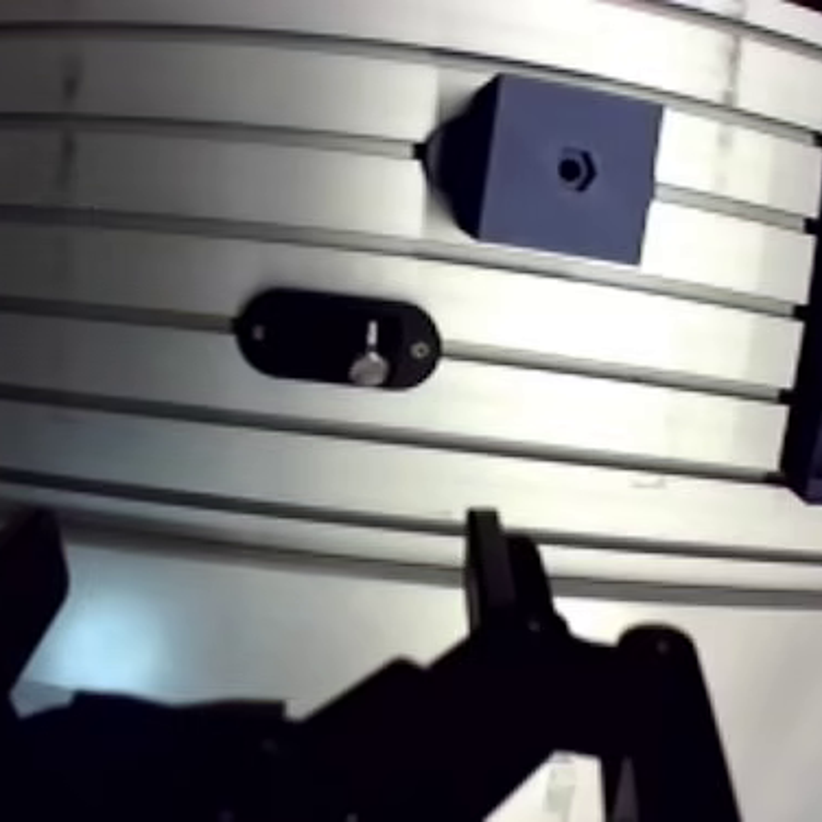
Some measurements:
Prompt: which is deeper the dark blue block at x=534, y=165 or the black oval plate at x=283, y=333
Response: The farther one is the black oval plate.

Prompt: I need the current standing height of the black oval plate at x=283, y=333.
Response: It's 0.019m tall.

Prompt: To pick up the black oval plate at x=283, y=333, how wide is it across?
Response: About 0.043m.

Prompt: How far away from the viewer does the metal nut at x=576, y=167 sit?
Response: Maybe 0.351m.

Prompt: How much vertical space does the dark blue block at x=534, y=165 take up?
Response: It stands 0.070m high.

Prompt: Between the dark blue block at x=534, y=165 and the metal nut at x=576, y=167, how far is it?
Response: The distance is about 0.022m.

